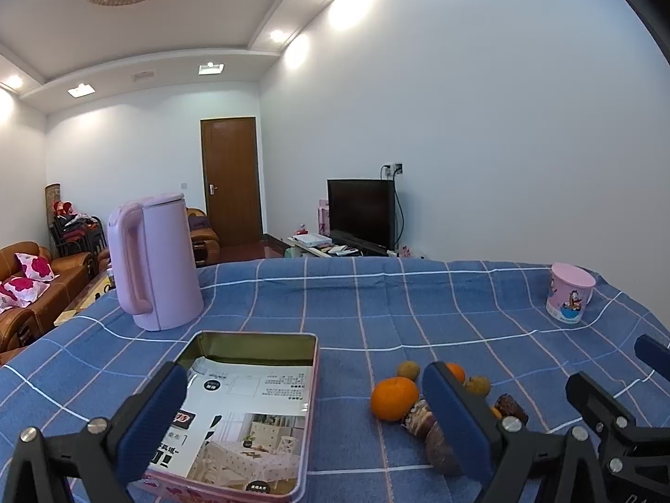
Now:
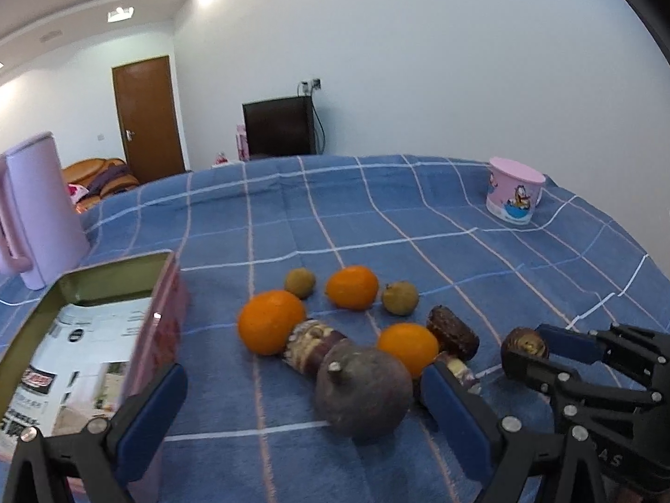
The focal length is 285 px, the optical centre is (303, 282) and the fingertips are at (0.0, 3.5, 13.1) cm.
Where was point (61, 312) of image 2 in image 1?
[195, 362]
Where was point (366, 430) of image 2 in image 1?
[455, 469]
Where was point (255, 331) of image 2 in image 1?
[388, 404]
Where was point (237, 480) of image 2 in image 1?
[368, 500]
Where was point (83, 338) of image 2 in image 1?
[219, 389]
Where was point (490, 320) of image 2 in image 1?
[537, 406]
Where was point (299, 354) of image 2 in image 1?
[417, 421]
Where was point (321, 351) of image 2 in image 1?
[431, 420]
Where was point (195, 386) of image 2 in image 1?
[333, 439]
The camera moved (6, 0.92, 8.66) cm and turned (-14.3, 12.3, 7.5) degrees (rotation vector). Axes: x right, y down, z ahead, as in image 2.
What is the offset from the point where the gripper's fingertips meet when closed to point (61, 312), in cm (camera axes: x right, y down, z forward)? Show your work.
Same point in image 1: (195, 362)
Lens distortion: too large to triangulate
Depth: about 21.3 cm
Right of the camera: about -24.9 cm
Down from the camera: about 3.0 cm
From the fingertips = (right, down, depth) - fingertips = (-24.9, 3.0, 21.3) - (0.0, 3.5, 13.1) = (-24.9, -0.5, 8.2) cm
Between the fingers? no
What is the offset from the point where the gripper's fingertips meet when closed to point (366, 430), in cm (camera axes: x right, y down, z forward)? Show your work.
Same point in image 1: (455, 469)
Lens distortion: too large to triangulate
Depth: about 11.9 cm
Right of the camera: about 3.0 cm
Down from the camera: about 7.0 cm
From the fingertips = (right, down, depth) - fingertips = (3.0, 7.0, 11.9) - (0.0, 3.5, 13.1) = (3.0, 3.5, -1.2) cm
Between the fingers? no
